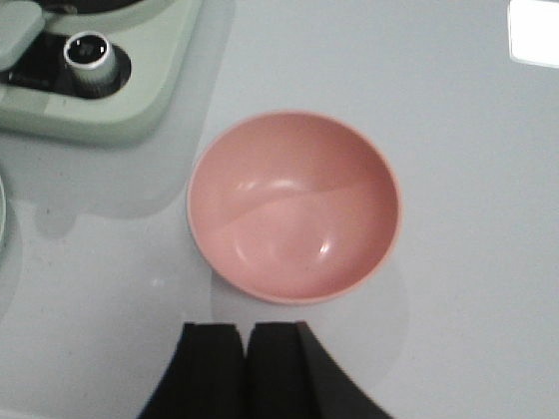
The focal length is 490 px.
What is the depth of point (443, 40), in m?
0.444
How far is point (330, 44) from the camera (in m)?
0.444
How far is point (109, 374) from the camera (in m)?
0.326
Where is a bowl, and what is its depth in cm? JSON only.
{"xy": [293, 209], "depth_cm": 36.5}
